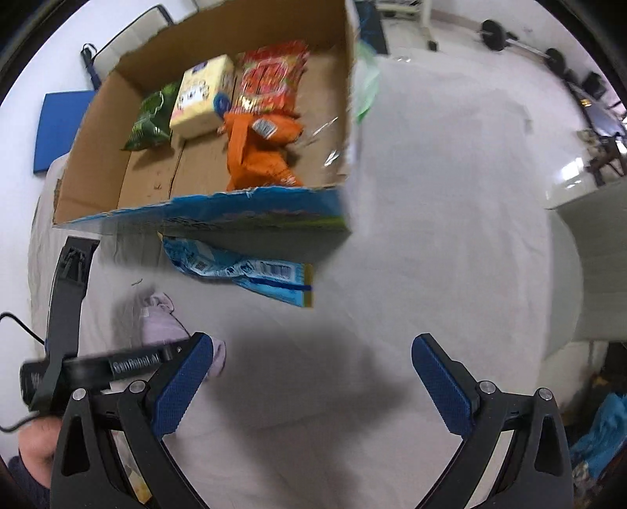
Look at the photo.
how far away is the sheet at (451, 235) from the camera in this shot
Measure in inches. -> around 6.8 inches
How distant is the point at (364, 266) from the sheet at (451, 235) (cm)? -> around 7.8 centimetres
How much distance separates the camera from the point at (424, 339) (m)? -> around 0.095 metres
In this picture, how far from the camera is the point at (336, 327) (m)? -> around 0.187 metres
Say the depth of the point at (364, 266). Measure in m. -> around 0.187 metres
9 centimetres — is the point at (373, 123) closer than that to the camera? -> no
